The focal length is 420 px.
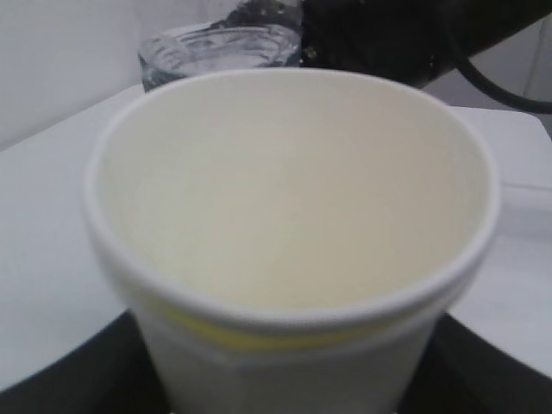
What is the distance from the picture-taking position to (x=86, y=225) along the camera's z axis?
338 millimetres

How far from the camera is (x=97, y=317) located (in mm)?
255

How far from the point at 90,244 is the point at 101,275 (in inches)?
1.56

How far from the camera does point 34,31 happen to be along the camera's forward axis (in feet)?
1.652

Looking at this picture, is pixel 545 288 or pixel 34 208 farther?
pixel 34 208

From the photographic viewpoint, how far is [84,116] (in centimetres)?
54.7

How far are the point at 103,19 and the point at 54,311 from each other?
471 mm

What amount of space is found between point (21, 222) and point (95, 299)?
0.126 meters

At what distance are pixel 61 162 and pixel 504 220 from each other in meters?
0.410

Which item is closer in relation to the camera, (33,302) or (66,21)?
(33,302)

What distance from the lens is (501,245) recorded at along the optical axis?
0.999ft

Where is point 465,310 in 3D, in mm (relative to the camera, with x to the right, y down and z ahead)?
(112, 70, 254)

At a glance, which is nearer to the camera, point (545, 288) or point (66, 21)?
point (545, 288)

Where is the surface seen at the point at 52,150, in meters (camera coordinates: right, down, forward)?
(-0.241, -0.046, 0.461)

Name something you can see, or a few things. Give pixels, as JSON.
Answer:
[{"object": "cup", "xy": [292, 216]}]

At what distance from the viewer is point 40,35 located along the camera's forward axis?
0.512 m

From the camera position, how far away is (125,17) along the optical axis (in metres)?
0.632

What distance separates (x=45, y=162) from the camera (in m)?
0.435
